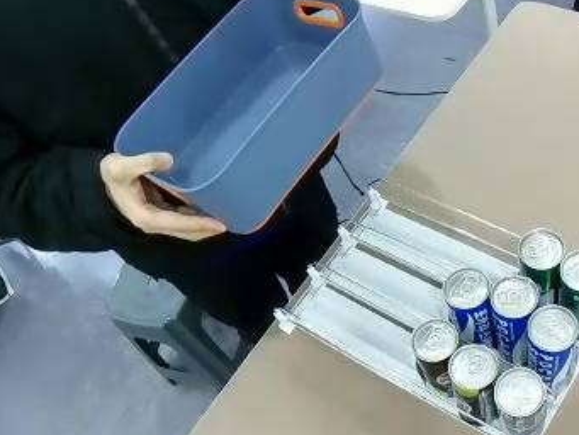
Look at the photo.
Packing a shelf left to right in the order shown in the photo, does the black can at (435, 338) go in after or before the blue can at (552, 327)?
before
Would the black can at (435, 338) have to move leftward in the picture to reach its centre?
yes
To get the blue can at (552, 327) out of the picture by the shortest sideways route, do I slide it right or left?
right
